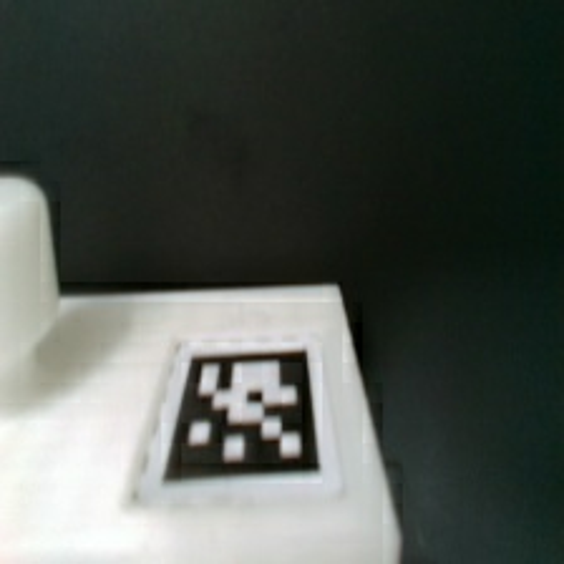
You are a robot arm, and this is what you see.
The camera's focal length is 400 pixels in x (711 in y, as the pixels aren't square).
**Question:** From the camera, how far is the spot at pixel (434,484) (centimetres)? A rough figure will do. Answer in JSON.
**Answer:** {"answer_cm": 10}

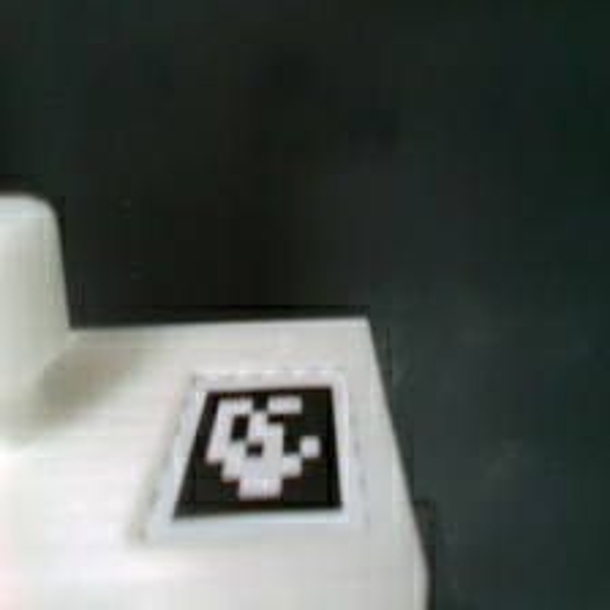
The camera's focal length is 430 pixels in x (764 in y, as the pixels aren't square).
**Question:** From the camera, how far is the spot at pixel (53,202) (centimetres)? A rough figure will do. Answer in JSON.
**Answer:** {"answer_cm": 13}

